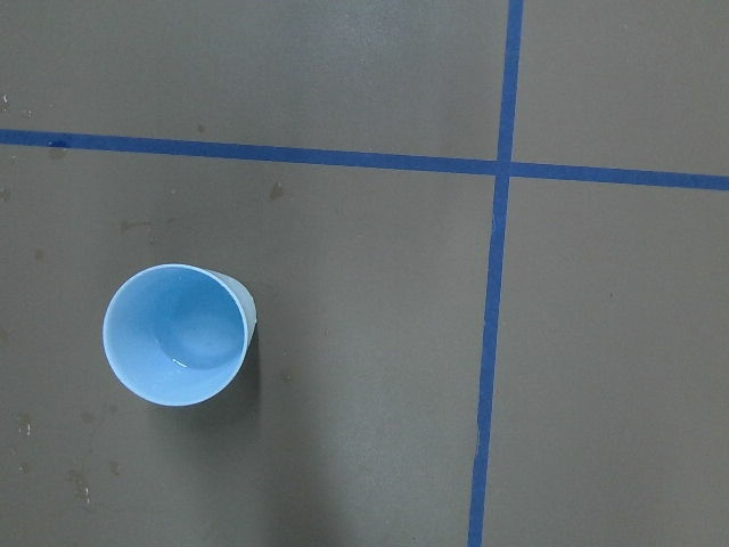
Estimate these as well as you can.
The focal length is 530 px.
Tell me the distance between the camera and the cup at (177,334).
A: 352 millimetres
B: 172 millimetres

A

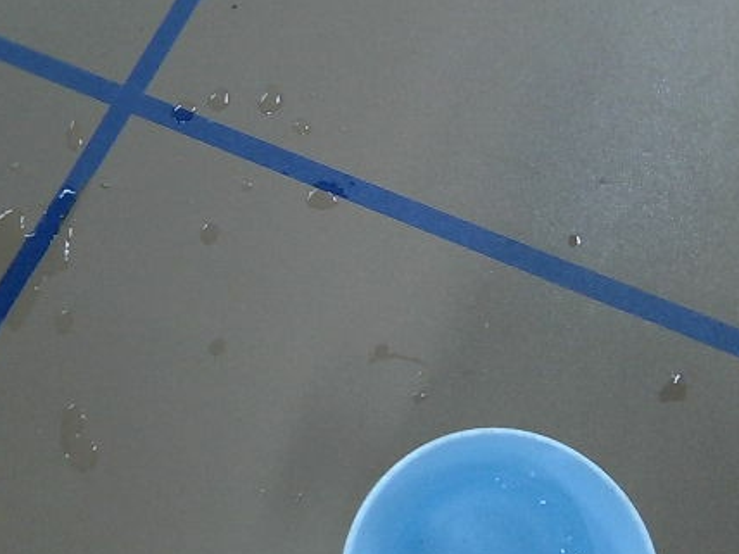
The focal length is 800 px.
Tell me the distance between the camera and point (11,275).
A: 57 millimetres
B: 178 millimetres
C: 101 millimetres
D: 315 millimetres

D

